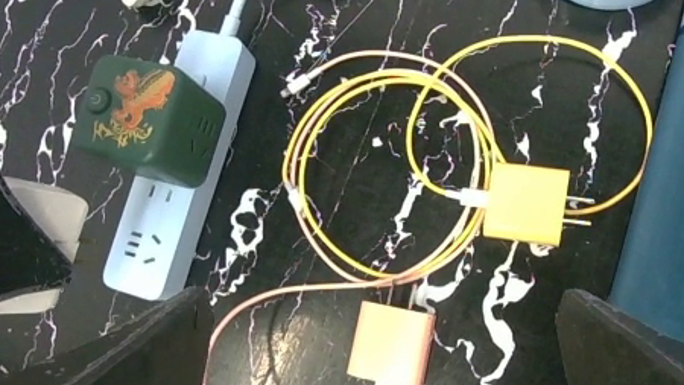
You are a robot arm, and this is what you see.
Would you say the dark green cube plug is wider than 7 inches? No
What's the distance to the dark green cube plug from the camera position? 12.3 inches
